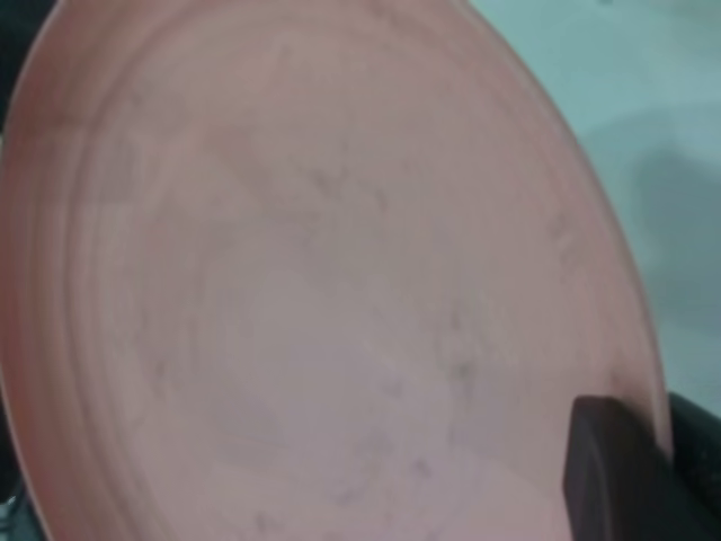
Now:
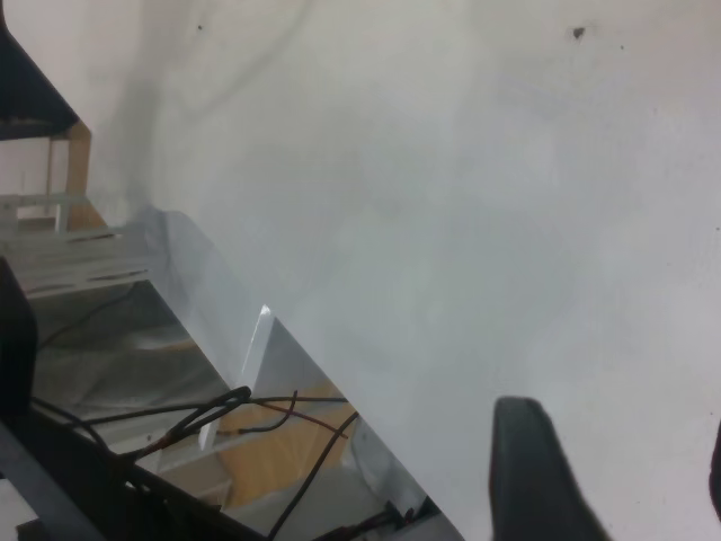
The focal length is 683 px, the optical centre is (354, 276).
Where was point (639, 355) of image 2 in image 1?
out of view
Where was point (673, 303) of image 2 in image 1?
out of view
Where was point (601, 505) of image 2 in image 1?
out of view
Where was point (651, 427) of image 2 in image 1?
out of view
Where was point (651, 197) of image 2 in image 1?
out of view
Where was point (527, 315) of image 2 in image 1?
out of view
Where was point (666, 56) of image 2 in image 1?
out of view
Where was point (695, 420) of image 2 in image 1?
out of view
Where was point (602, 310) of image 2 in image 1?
out of view
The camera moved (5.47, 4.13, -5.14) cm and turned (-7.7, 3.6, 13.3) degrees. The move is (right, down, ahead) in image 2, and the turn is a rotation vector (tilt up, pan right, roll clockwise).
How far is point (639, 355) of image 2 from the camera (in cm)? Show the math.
Match in image 1: out of view, so can't triangulate
Depth ≈ 27.1 cm
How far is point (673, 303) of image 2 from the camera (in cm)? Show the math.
Match in image 1: out of view, so can't triangulate
Depth ≈ 25.8 cm
